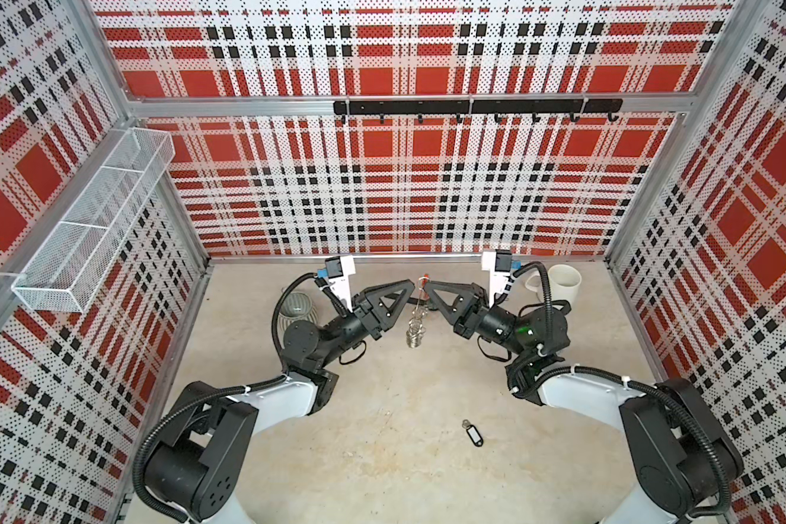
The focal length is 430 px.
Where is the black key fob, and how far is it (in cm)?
(470, 430), 90.9 cm
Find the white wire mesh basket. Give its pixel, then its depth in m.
(134, 170), 0.822 m
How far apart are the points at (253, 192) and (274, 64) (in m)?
0.343
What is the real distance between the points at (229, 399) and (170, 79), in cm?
73.6
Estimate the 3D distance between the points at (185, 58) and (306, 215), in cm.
44.9
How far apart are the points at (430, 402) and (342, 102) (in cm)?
66.7
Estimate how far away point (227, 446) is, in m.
0.471
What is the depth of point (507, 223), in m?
1.228
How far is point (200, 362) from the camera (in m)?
1.038
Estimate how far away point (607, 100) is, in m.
0.909
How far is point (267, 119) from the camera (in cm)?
97.1
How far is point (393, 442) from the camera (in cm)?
90.3
